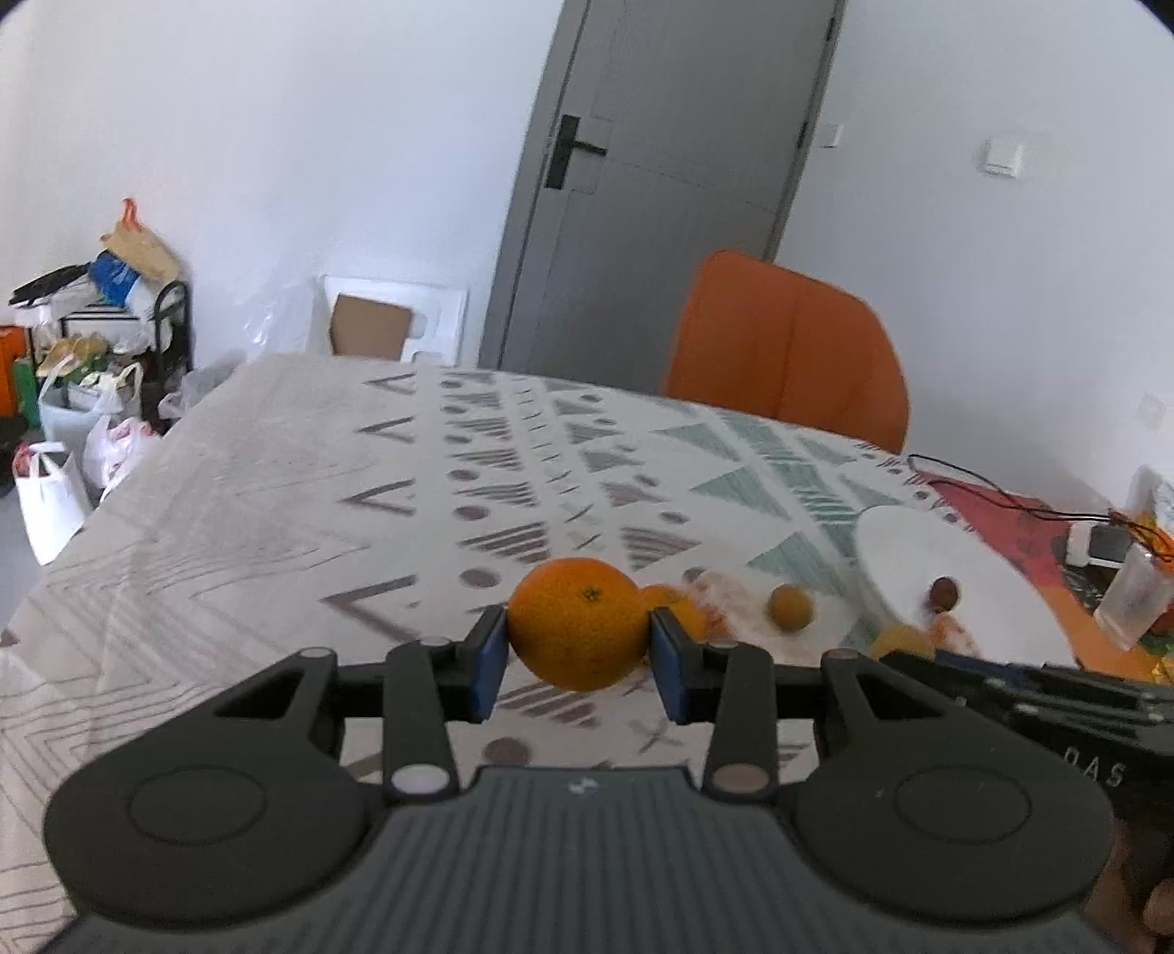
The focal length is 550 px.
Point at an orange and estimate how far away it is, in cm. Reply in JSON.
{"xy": [577, 617], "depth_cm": 13.4}
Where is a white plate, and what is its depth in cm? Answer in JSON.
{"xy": [907, 548], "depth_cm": 36.5}
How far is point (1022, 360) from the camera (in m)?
0.80
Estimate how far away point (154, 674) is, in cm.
16.1
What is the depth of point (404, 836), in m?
0.05
